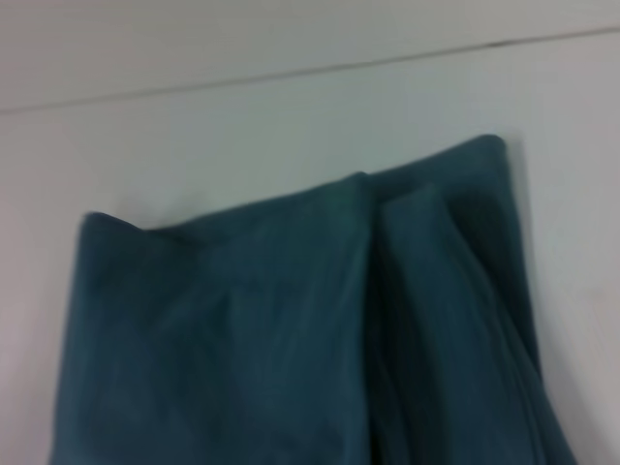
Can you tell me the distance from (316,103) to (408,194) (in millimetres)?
119

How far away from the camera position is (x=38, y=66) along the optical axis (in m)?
0.62

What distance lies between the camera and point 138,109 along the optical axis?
50.4 cm

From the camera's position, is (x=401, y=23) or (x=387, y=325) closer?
(x=387, y=325)

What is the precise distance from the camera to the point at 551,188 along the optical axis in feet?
0.98

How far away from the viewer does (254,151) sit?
16.37 inches

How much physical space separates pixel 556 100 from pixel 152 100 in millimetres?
326

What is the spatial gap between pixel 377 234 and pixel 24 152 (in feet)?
1.36

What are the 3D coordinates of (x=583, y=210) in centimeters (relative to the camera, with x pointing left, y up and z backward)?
(-13.0, 1.2, -28.8)

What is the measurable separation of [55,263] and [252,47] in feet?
0.77

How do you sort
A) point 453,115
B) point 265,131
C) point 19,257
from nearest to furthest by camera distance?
point 453,115
point 265,131
point 19,257

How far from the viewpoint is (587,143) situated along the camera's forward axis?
0.30 metres

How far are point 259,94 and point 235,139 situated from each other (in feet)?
0.12

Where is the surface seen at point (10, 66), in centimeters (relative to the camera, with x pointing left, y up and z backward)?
(34.0, 18.7, -65.8)

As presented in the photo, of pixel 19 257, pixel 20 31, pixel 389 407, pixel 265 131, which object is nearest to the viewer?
pixel 389 407

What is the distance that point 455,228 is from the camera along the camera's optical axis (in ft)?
0.99

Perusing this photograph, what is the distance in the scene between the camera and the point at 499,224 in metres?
0.30

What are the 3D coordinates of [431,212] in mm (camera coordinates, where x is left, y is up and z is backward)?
(-59, 11, -301)

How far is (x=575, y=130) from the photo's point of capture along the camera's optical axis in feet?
1.00

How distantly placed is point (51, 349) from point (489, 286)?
1.058 ft

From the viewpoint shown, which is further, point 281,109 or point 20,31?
point 20,31

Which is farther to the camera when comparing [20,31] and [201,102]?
[20,31]

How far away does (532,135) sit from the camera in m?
0.32
